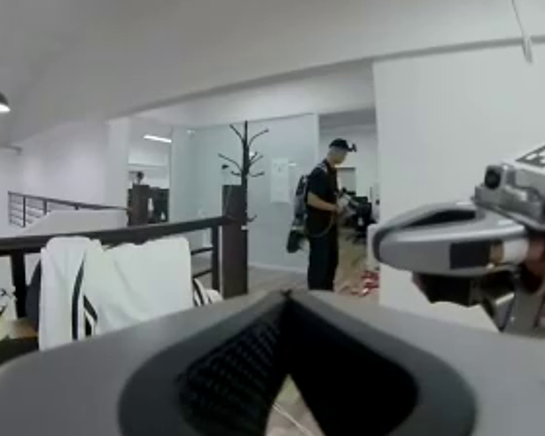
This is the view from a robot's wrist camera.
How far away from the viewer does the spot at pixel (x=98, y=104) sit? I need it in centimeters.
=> ~341.4 cm
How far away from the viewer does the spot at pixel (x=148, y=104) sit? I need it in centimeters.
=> ~294.0 cm
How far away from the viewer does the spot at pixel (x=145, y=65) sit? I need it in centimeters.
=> ~291.2 cm
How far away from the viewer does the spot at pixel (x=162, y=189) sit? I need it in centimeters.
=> ~515.2 cm
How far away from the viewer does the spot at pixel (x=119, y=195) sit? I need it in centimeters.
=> ~399.3 cm
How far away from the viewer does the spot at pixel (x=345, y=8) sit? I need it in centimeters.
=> ~182.7 cm
